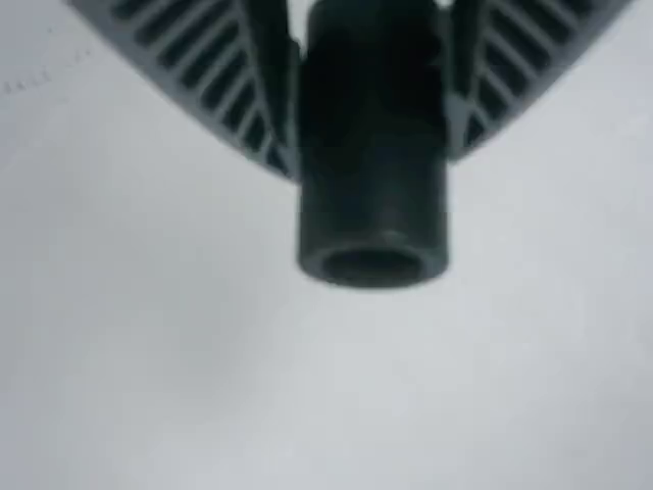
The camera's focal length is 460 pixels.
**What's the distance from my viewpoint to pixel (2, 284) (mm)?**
It's roughly 188mm from the lens.

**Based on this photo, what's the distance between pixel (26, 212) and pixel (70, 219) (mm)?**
Just about 17mm.

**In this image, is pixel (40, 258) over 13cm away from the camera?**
Yes.

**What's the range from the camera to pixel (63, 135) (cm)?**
Maybe 18.2cm.

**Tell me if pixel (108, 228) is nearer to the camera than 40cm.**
Yes.

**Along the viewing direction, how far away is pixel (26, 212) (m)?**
The camera is 0.185m from pixel (26, 212).

